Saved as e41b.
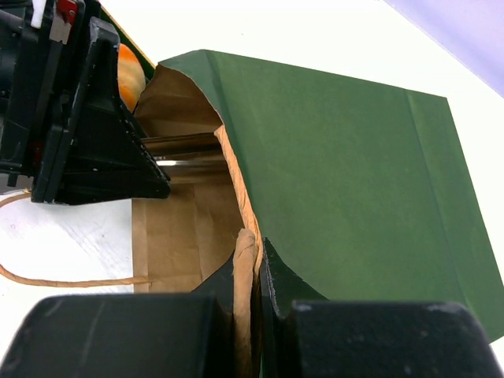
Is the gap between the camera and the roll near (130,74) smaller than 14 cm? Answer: No
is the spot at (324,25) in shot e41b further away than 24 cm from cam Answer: Yes
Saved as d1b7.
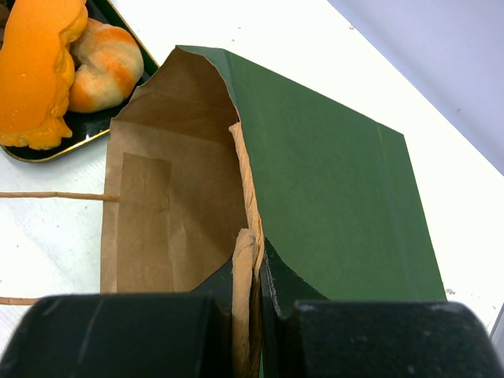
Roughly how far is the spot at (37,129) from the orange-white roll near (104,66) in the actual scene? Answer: Roughly 9.4 cm
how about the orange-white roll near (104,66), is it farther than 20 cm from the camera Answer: Yes
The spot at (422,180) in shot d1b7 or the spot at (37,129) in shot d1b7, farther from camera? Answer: The spot at (422,180) in shot d1b7
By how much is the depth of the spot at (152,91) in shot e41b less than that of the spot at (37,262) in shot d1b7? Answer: 9.0 cm
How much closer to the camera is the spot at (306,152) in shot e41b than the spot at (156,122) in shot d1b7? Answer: 5.9 cm
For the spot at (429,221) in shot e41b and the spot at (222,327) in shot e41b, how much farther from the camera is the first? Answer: Roughly 22.0 cm
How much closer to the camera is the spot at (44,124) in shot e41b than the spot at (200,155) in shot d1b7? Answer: 14.8 cm
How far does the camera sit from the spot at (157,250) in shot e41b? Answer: Roughly 25.8 cm
